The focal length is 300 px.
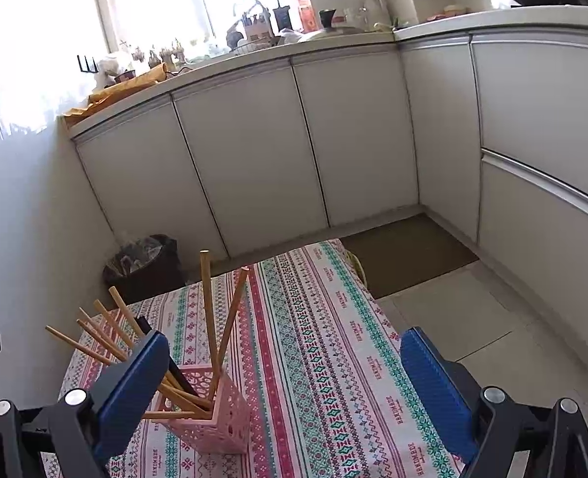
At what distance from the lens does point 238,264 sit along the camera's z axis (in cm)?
118.0

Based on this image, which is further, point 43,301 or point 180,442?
point 43,301

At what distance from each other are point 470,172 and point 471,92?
0.248m

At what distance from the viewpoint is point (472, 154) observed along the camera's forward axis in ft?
2.491

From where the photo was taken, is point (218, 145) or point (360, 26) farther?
point (360, 26)

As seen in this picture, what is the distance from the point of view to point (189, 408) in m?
0.272

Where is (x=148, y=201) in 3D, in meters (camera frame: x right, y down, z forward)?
(-0.521, -0.138, 0.994)

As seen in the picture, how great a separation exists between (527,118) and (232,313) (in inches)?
28.34

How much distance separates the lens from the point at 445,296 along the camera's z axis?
2.746ft

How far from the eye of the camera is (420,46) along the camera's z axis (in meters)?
0.777

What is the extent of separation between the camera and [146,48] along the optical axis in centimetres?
120.3

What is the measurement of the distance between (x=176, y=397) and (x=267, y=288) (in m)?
0.310

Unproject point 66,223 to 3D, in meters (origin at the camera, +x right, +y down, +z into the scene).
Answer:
(-0.694, -0.055, 0.737)

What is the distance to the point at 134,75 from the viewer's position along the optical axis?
1251mm

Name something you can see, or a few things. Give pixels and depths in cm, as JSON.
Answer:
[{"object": "brown mat", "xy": [409, 251], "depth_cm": 107.3}, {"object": "chopsticks", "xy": [210, 305], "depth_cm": 26.8}, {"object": "holder", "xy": [217, 418], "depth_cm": 24.6}]

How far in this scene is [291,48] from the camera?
84.9cm

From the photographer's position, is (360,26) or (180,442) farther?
(360,26)

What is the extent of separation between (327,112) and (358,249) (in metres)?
0.525
